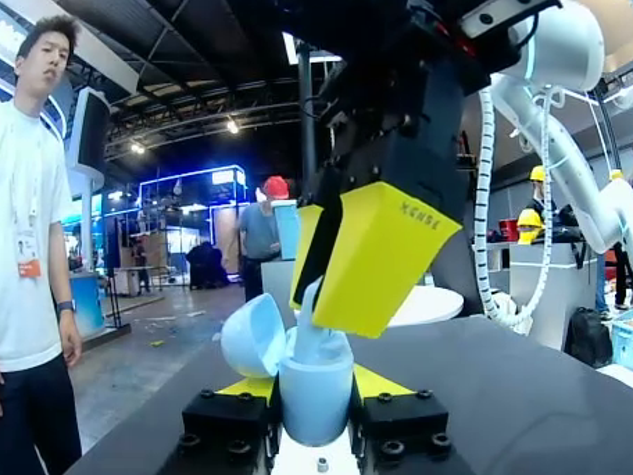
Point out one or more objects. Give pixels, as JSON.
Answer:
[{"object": "lid", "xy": [254, 334]}]

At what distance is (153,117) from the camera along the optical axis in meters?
5.504

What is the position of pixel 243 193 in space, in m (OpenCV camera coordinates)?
(-1.413, -0.861, 5.538)

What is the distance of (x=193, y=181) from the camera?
5560mm

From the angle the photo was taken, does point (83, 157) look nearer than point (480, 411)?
No

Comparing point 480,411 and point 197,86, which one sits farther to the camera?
point 197,86

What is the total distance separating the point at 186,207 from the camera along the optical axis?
17.858 ft

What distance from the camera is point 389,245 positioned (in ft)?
0.220

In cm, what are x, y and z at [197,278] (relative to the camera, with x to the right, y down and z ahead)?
(-214.5, 71.9, 494.5)

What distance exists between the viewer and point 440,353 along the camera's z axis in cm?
46.3

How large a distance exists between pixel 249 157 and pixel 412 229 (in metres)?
6.086

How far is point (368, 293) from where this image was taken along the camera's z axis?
0.072 metres

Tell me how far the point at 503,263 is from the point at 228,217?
4596 millimetres

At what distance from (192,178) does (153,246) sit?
159.3 cm

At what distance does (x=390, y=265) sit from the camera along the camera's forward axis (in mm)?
69

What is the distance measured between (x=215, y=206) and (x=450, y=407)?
5667 mm

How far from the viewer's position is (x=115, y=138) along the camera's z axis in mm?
5375

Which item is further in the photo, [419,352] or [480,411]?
[419,352]
